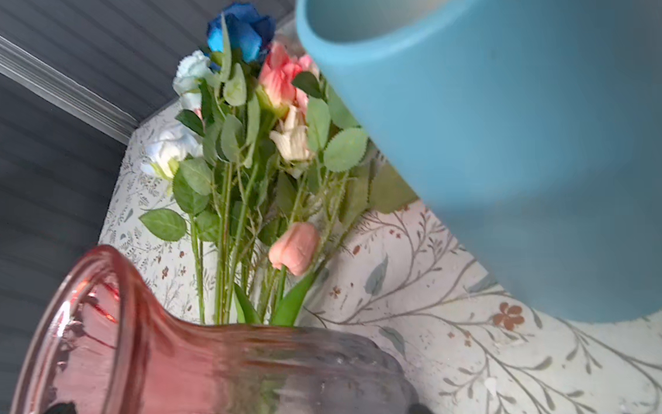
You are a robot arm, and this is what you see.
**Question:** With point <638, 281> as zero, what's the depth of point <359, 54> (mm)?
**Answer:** Approx. -101 mm.

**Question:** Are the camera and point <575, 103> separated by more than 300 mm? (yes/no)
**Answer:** No.

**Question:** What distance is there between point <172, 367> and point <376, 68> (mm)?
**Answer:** Approx. 117 mm.

